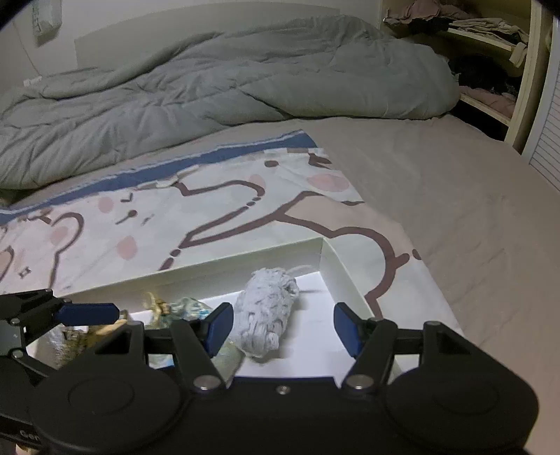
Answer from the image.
- Estimate, in the real 3D scene, the distance from the spot at (x=449, y=232) to the pouch at (x=186, y=306).
[1] 7in
[2] 14in
[3] 28in
[4] 54in
- [2]
- Compute the depth of the pouch at (x=186, y=306) in camera coordinates.
[1] 8in
[2] 4in
- [1]
- How far is the spot at (x=362, y=154) located from the spot at (x=374, y=56)?
[1] 20in
[2] 14in
- [1]
- Estimate the distance between the camera and the spot at (x=132, y=167).
[1] 19in
[2] 29in
- [1]
- How long would a straight line from the spot at (x=84, y=215) to the spot at (x=368, y=161) be?
[1] 33in
[2] 21in
[3] 9in
[4] 14in
- [2]
- I need to know which is nearer the camera, the spot at (x=67, y=278) or the spot at (x=368, y=161).
[1] the spot at (x=368, y=161)
[2] the spot at (x=67, y=278)
- [2]
